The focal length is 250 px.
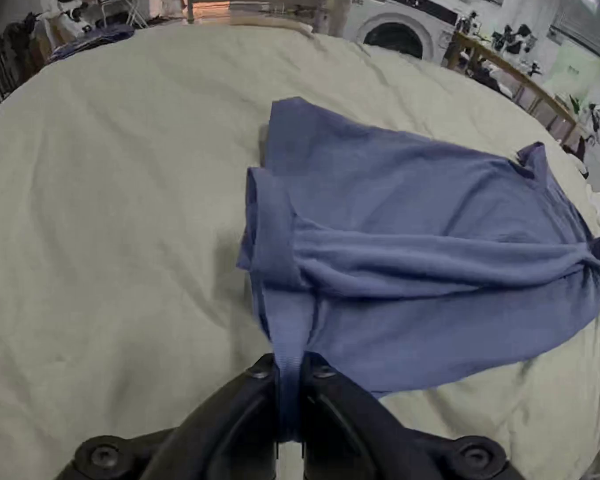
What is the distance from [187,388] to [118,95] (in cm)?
36.9

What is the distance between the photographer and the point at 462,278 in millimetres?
174

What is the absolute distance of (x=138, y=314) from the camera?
13.0cm

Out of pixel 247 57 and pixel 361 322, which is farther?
pixel 247 57

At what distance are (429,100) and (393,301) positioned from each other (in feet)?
1.41

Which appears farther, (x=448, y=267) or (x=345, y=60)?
(x=345, y=60)

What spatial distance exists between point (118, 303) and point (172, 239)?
0.190ft

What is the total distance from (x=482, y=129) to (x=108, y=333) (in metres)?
0.63

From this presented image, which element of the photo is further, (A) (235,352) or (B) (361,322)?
(B) (361,322)

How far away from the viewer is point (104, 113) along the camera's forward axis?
0.23 meters

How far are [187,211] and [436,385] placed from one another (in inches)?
9.06

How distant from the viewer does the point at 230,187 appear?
0.632ft

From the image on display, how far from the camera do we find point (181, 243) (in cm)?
16.0

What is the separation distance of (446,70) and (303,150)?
86.5 centimetres

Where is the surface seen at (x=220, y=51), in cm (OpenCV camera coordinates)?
(-14.8, -36.7, 38.1)

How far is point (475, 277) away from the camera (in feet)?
0.57

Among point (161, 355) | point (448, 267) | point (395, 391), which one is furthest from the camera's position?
point (448, 267)

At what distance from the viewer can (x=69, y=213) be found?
0.15 m

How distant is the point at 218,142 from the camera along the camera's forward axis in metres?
0.22

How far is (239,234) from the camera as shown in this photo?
17.2 cm

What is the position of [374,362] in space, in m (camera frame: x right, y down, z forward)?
(0.050, 0.079, 0.148)

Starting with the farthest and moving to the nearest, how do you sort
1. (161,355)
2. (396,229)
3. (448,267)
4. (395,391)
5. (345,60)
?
(345,60), (396,229), (448,267), (395,391), (161,355)

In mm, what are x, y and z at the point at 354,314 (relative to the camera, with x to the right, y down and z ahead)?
(36, 49, 160)
